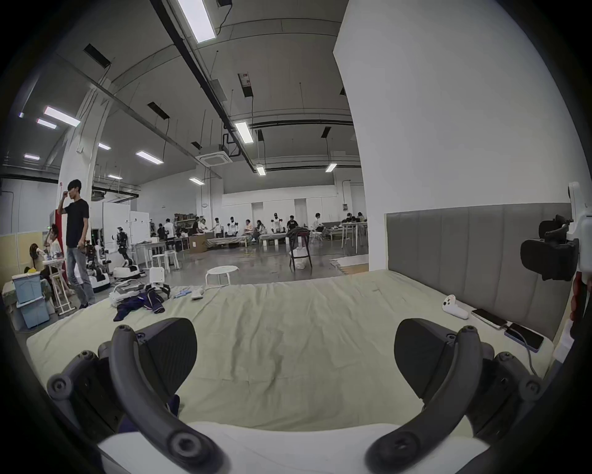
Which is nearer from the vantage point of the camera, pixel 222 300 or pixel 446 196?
pixel 446 196

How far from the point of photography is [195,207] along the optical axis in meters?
7.15

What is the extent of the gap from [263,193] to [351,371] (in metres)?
7.48

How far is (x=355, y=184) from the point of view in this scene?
739.9 centimetres

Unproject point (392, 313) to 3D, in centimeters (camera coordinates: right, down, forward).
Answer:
(35.7, 27.9, 54.5)

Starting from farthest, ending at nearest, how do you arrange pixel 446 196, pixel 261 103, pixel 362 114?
pixel 261 103
pixel 362 114
pixel 446 196

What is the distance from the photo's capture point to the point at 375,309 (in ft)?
1.98

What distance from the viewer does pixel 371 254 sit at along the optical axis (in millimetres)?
1515

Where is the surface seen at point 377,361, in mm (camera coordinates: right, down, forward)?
(203, 309, 334)

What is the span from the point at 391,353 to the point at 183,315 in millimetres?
783

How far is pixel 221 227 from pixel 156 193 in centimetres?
434.5

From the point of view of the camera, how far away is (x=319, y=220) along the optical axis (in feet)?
24.03

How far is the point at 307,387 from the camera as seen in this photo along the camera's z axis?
11.45 inches

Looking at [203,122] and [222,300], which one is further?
[203,122]

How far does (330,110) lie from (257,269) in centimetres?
596.8

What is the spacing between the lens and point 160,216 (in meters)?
6.98

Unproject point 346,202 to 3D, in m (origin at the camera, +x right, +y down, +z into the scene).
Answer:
(2.181, -1.543, 7.360)

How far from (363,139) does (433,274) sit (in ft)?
4.19

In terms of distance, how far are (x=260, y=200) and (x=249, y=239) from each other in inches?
68.02

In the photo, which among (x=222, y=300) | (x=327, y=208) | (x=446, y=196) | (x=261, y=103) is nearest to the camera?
(x=446, y=196)

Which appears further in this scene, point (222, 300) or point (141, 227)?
point (141, 227)

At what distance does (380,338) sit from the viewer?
42.5 centimetres

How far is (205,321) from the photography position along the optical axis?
58.6cm
